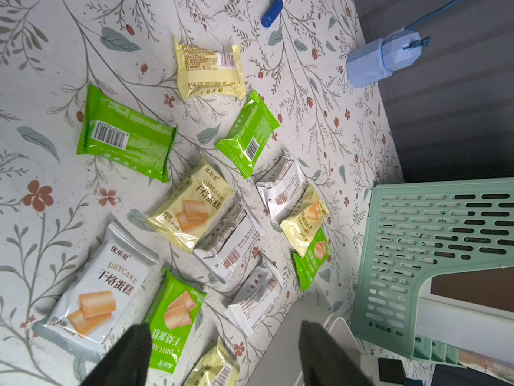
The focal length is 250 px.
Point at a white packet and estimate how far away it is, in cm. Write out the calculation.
Pixel: (92, 305)
Edge pixels: (75, 276), (124, 313)
Span in pixels = √((124 - 75)² + (313 - 276)²) = 61 px
Real span ≈ 4.8 cm
Depth = focal length × real span / span in pixels = 250 × 4.8 / 61 = 19.7 cm
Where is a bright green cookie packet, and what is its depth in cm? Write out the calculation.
Pixel: (174, 311)
Edge pixels: (147, 313), (190, 330)
Span in pixels = √((190 - 147)² + (330 - 313)²) = 46 px
Real span ≈ 4.4 cm
Depth = focal length × real span / span in pixels = 250 × 4.4 / 46 = 23.9 cm
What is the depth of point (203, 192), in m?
0.242
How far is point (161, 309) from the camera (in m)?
0.219
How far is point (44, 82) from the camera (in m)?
0.186
